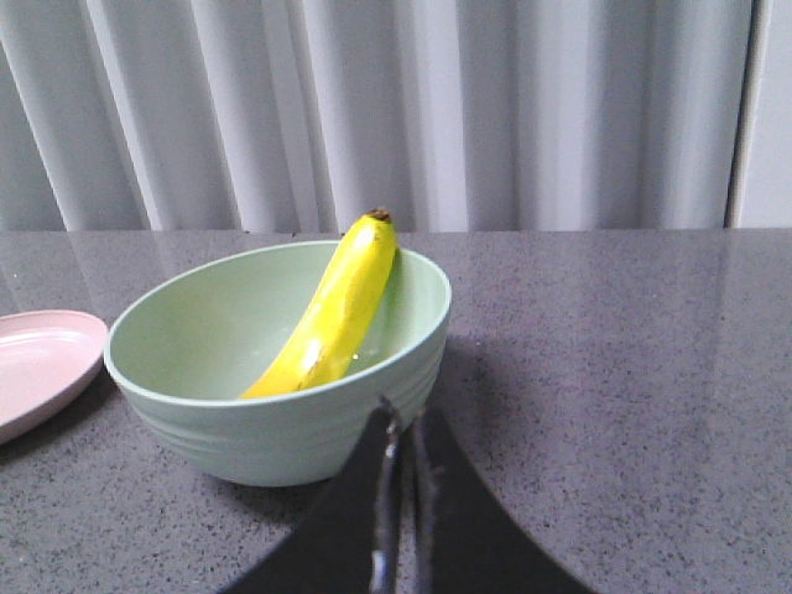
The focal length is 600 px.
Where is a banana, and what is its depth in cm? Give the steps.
Position in the image: (314, 358)
Endpoints: (310, 302), (364, 336)
Size in pixels = sqrt((364 - 310)**2 + (336 - 302)**2) = 64 px
Physical size ~ 4.3 cm
Depth = focal length * physical size / size in pixels = 600 * 4.3 / 64 = 40.3 cm
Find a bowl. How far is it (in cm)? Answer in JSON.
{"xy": [186, 349], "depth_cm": 40.0}
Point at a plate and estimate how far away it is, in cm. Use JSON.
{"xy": [51, 347], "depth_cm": 52.5}
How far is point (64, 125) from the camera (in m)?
0.800
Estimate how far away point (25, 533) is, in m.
0.338
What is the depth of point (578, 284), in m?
0.554
